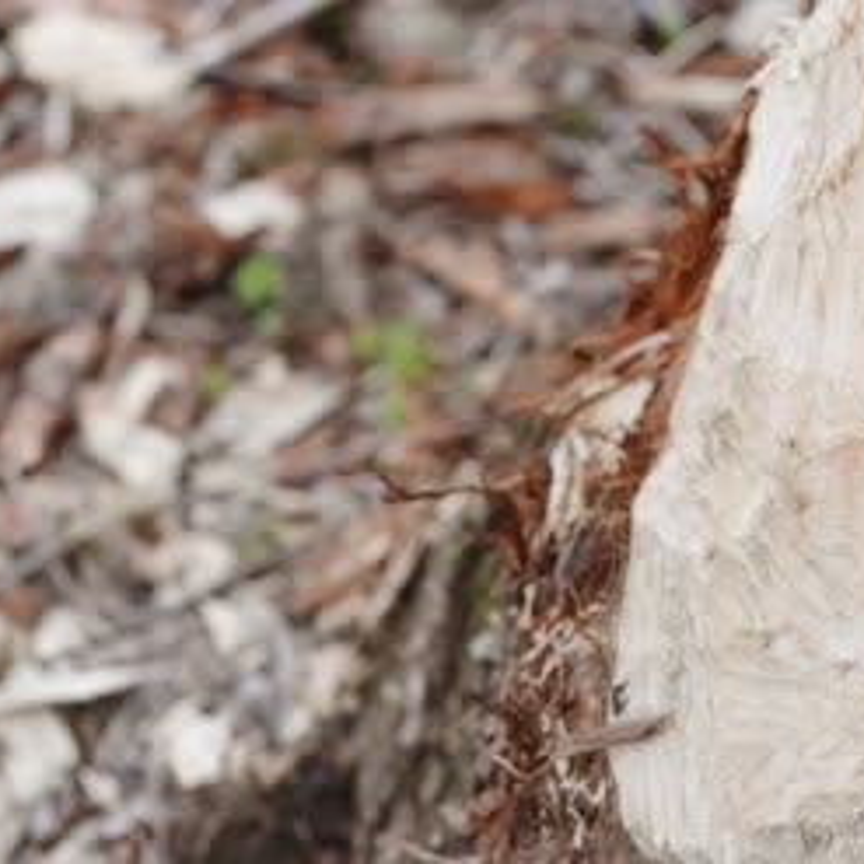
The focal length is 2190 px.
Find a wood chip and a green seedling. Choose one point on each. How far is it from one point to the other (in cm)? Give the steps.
Wood chip: at (428, 110), depth: about 87.1 cm
Green seedling: at (393, 362), depth: about 81.4 cm
Offset in the image plane: about 10.2 cm
Depth offset = 87.1 - 81.4 = 5.7 cm
Total distance = sqrt(offset in the image plane^2 + depth offset^2) = sqrt(10.2^2 + 5.7^2) = 11.7 cm
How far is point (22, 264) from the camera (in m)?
0.82
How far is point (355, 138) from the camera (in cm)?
86.3
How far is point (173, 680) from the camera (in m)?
0.73
